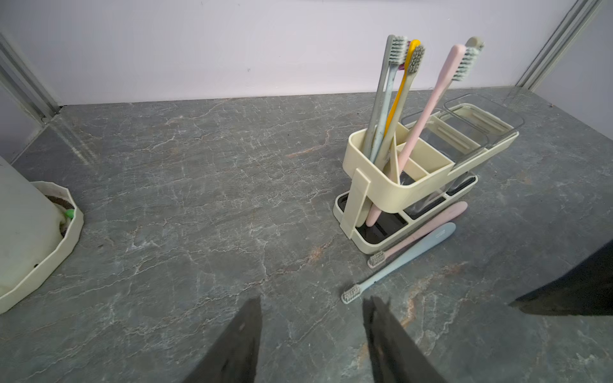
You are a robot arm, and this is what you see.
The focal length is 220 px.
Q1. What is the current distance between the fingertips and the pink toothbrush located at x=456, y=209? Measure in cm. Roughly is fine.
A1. 30 centimetres

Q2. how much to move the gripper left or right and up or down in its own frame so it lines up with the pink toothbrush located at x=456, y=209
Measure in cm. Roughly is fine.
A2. right by 21 centimetres, down by 8 centimetres

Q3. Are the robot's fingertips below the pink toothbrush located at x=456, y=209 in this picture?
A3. yes

